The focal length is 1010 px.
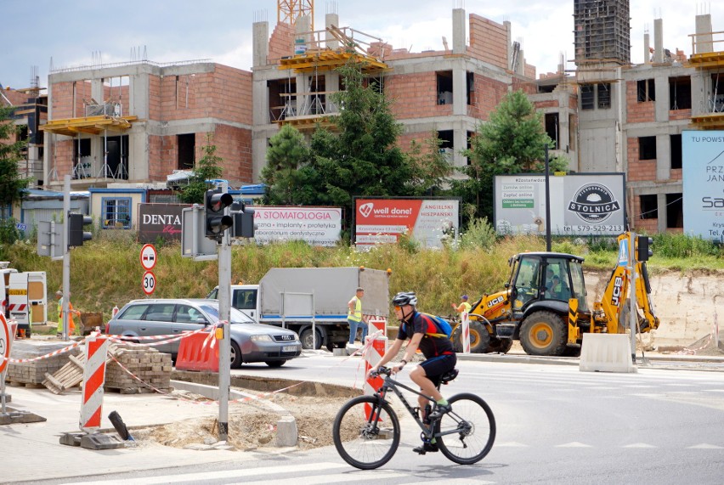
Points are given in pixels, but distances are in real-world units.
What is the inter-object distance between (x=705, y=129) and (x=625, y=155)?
15.5ft

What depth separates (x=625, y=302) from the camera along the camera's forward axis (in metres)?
26.3

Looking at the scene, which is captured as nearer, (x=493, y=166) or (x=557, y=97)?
(x=493, y=166)

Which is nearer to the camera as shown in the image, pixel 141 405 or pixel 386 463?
pixel 386 463

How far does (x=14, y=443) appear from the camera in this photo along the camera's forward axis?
11.2 metres

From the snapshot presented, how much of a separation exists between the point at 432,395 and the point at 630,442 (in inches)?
106

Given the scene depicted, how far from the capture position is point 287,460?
10.6 metres

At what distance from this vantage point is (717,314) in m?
38.9

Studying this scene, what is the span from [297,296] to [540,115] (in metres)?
25.0

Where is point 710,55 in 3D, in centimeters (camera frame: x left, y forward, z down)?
(-1962, 5662, -1051)

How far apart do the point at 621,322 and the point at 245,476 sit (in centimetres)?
1868

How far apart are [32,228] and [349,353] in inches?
1269

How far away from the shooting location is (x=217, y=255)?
12109mm

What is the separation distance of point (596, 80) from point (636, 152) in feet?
16.1

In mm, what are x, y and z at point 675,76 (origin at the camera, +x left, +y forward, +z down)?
(-18368, 59062, -9770)

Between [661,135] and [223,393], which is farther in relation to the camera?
[661,135]

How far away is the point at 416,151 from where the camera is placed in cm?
5309

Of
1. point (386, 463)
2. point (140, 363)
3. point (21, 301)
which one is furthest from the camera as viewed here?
point (21, 301)

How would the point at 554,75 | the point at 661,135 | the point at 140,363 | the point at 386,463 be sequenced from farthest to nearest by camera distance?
the point at 554,75, the point at 661,135, the point at 140,363, the point at 386,463

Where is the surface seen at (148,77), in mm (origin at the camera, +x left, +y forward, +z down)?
(13319, 62750, -10274)

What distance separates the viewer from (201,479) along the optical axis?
9234mm

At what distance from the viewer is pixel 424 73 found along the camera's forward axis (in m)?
58.8

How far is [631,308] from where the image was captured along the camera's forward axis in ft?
77.4
